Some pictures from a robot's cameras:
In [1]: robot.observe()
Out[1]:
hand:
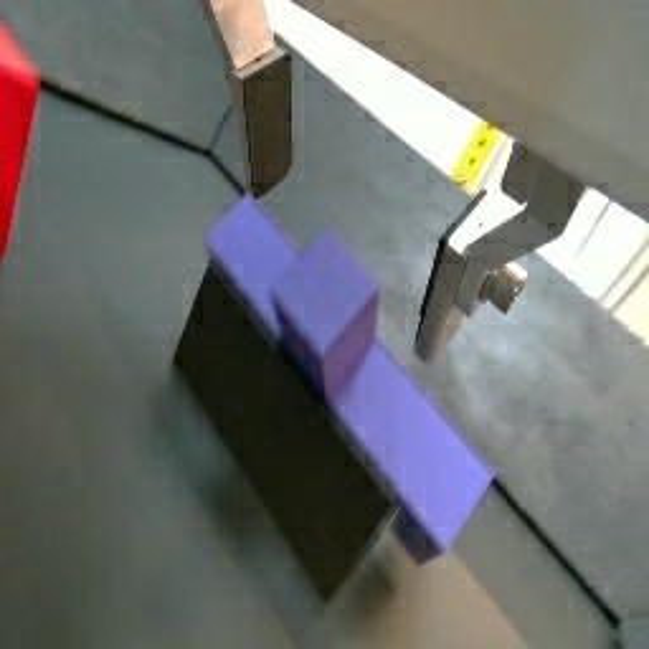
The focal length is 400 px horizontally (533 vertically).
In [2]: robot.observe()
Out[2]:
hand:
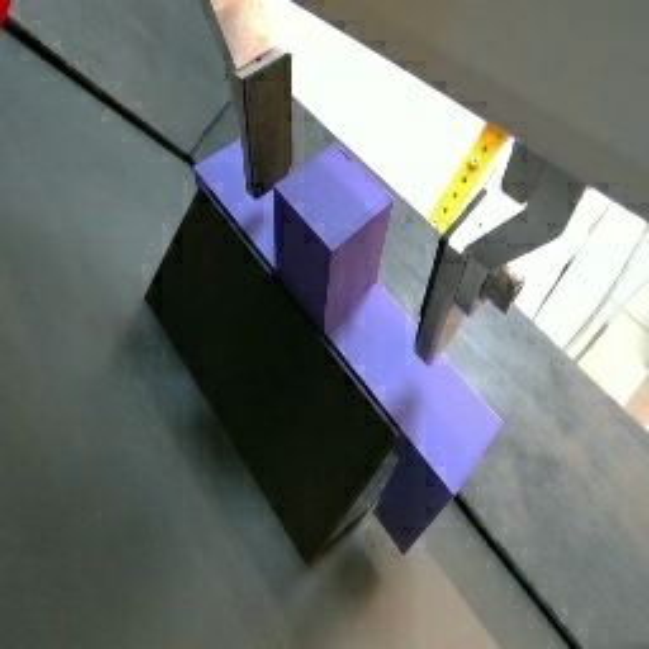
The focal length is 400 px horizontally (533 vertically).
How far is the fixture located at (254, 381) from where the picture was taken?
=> Looks like 15.8 cm.
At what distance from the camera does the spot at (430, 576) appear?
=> 20.5 cm, roughly.
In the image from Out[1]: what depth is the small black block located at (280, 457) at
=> I'd say 17.6 cm.
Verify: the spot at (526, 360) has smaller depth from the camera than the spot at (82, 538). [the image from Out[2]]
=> no
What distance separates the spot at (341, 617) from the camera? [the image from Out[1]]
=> Approximately 16.6 cm.
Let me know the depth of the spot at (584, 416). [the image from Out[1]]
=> Maybe 36.2 cm.
